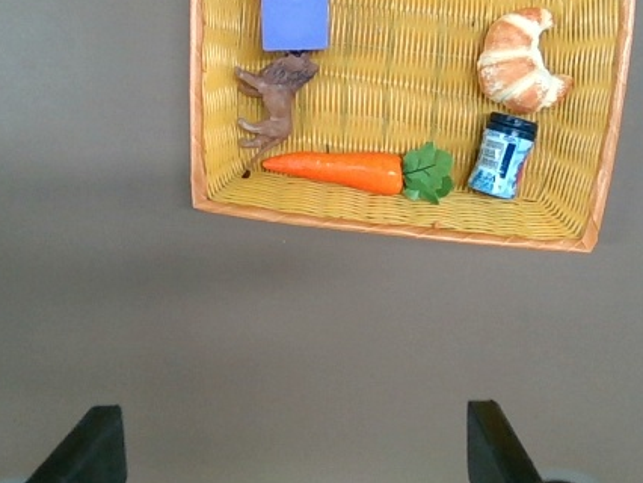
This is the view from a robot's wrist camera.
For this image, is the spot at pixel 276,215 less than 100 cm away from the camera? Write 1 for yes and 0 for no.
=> 1
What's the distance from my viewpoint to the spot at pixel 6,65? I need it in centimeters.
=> 58.9 cm
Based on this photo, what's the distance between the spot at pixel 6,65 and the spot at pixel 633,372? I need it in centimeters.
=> 73.0 cm
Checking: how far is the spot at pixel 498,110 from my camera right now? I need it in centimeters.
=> 56.8 cm
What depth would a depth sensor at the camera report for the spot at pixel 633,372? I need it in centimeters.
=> 62.5 cm
